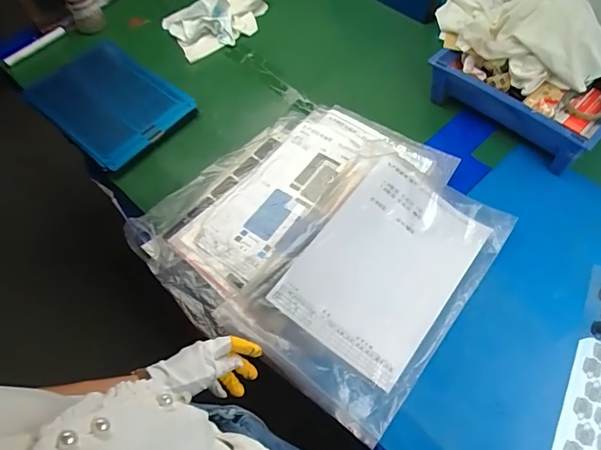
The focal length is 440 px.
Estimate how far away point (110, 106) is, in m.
0.798
